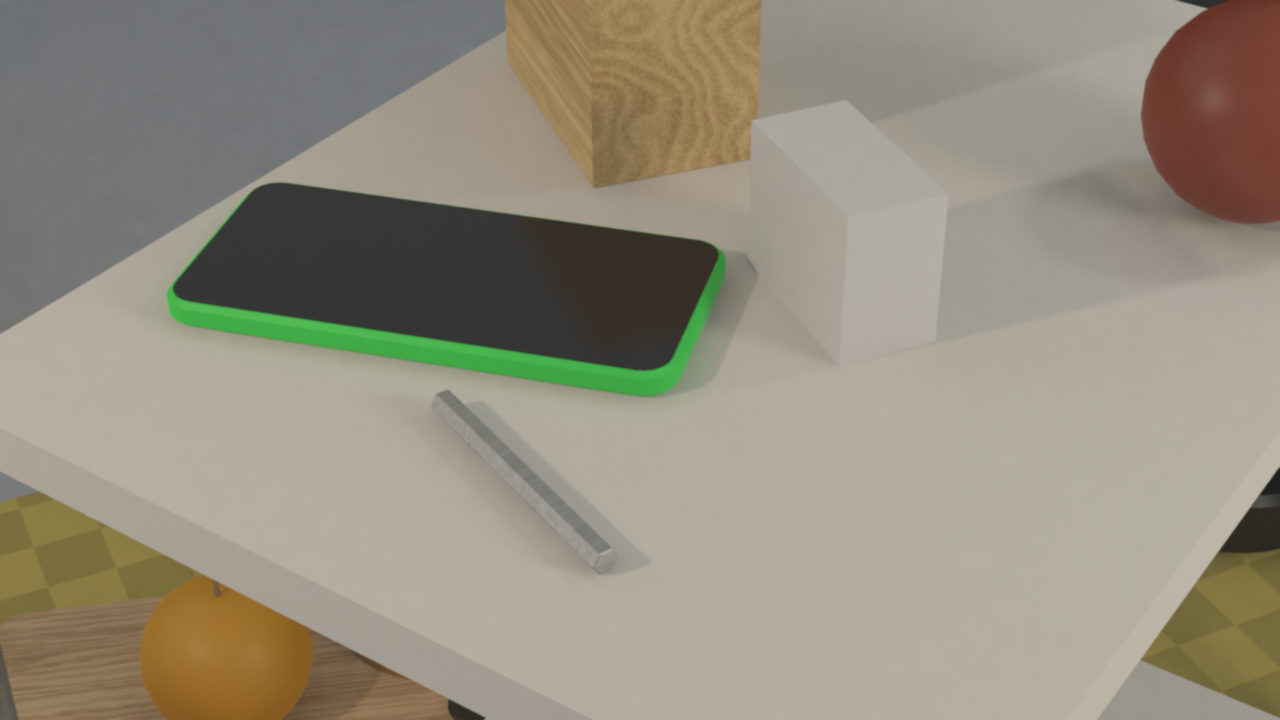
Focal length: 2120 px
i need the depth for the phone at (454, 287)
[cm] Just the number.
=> 59.1
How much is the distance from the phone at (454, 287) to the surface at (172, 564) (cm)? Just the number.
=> 46.1
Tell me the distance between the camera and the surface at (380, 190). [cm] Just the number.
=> 65.2
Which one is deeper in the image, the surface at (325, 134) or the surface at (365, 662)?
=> surface at (325, 134)
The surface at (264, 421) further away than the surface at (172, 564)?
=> No
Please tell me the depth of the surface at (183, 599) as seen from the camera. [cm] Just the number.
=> 88.3
